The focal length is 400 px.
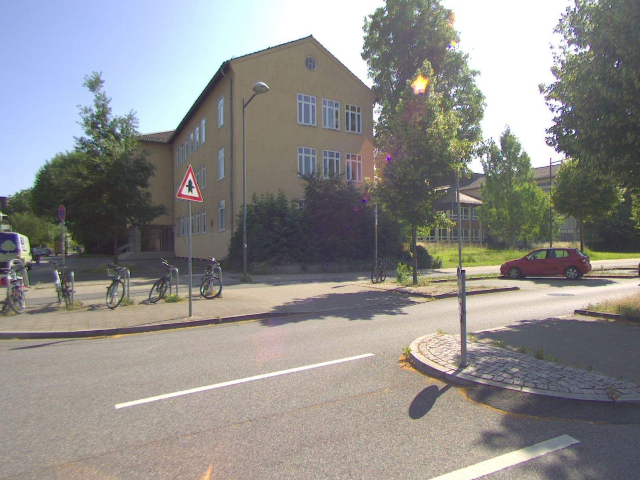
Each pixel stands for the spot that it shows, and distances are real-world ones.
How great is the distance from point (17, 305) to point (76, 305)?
1484mm

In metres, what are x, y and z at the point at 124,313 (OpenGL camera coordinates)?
(-4.15, -1.51, -8.60)

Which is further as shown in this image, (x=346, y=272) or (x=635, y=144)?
(x=346, y=272)

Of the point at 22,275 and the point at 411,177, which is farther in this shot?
the point at 411,177

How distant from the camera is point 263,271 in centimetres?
1908

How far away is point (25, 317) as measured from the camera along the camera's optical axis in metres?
8.38

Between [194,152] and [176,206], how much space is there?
9408 millimetres

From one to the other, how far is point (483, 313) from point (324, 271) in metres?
11.8

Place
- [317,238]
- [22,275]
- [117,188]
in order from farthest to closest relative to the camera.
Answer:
[117,188] → [317,238] → [22,275]

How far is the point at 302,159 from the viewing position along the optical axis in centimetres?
2787

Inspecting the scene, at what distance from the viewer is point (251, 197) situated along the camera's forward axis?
26.0m

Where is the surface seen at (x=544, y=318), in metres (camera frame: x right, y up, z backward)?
(4.11, -1.38, -7.07)

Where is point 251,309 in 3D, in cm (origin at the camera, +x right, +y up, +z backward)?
(-155, -151, -897)

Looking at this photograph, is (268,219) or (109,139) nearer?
(268,219)

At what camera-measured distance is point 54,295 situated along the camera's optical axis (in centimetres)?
1228

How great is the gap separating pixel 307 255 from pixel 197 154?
714 inches

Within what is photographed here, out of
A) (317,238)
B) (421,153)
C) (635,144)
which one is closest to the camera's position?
(635,144)

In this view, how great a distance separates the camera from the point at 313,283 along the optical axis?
1427 cm

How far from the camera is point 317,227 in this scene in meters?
21.9

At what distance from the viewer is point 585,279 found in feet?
49.7

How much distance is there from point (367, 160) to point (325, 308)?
75.0ft

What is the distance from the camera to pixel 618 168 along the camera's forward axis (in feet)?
25.1

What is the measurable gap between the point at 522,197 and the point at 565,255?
2951 cm
